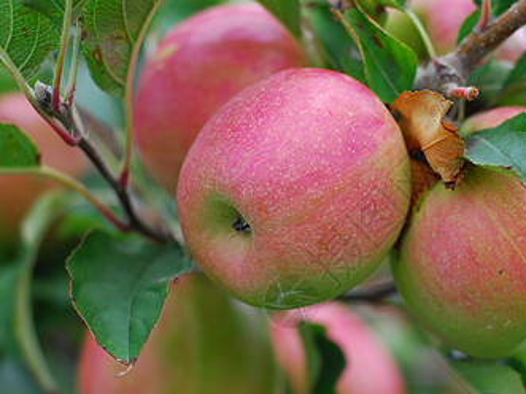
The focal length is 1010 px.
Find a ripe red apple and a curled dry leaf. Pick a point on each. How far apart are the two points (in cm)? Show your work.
Ripe red apple: pixel (515, 250), depth ≈ 29.5 cm
Curled dry leaf: pixel (431, 132), depth ≈ 29.7 cm
Gap across the image ≈ 4.3 cm
Depth gap = 29.7 − 29.5 = 0.2 cm
Total distance = √(gap across the image² + depth gap²) = √(4.3² + 0.2²) = 4.3 cm
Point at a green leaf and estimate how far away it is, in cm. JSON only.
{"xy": [24, 285], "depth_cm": 42.2}
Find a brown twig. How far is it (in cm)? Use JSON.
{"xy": [97, 162], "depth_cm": 32.5}
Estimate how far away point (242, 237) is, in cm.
30.0
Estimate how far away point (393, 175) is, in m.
0.299
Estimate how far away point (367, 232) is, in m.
0.293
